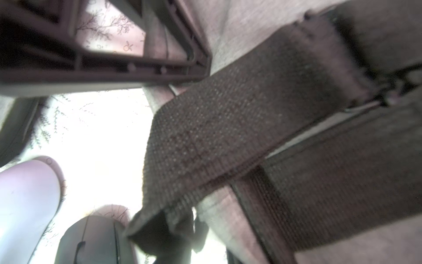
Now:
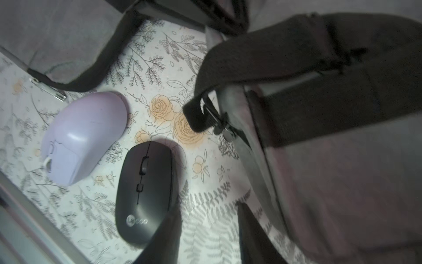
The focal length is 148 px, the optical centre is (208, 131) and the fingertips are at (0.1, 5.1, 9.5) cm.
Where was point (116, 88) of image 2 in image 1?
[43, 151]
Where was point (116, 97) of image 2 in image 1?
[42, 165]
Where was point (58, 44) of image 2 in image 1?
out of view
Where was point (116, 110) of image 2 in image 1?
[43, 184]
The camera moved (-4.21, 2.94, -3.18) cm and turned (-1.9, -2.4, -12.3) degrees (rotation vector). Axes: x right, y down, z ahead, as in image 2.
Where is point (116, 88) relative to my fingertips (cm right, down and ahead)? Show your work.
Same point in image 1: (43, 151)
Lens distortion: small
Without the rotation = (43, 151) rotated by (1.9, 2.4, 12.3) degrees = (56, 112)
Shift in x = 56 − 116 = -60 px
Pixels from centre = 56 − 208 = -152 px
Depth = (focal length × move right − pixels from centre × move ahead) / shift = (148 × (-4.21) − (-152) × (-3.18)) / (-60) = (-623.08 − 483.36) / (-60) = -1106.44 / (-60) = 18.4 cm
Right of the camera ≈ -11.4 cm
Down from the camera ≈ -5.0 cm
From the fingertips = (right, down, depth) − fingertips = (-11.4, -5.0, 18.4) − (0.1, 5.1, 9.5) = (-11.5, -10.1, 8.9) cm
Would the fingertips close on that exact spot? no
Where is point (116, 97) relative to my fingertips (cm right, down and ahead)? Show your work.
Same point in image 1: (42, 165)
Lens distortion: small
Without the rotation = (42, 165) rotated by (1.9, 2.4, 12.3) degrees = (53, 125)
Shift in x = 53 − 116 = -63 px
Pixels from centre = 53 − 208 = -155 px
Depth = (focal length × move right − pixels from centre × move ahead) / shift = (148 × (-4.21) − (-155) × (-3.18)) / (-63) = (-623.08 − 492.9) / (-63) = -1115.98 / (-63) = 17.7 cm
Right of the camera ≈ -10.9 cm
Down from the camera ≈ -3.7 cm
From the fingertips = (right, down, depth) − fingertips = (-10.9, -3.7, 17.7) − (0.1, 5.1, 9.5) = (-11.0, -8.8, 8.2) cm
Would the fingertips close on that exact spot? no
